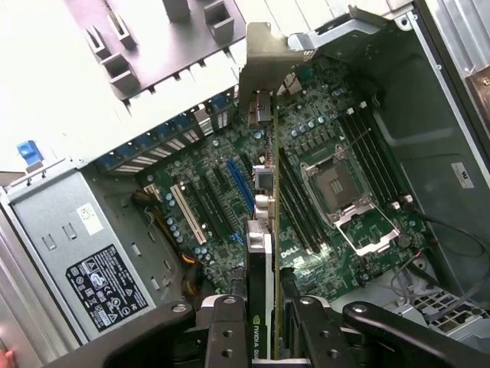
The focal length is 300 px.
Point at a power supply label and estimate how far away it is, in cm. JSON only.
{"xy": [101, 280], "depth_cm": 26.5}
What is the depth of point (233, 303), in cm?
10.6
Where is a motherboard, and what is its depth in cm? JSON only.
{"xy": [347, 230], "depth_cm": 42.4}
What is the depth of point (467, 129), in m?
0.275
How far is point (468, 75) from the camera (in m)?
0.445
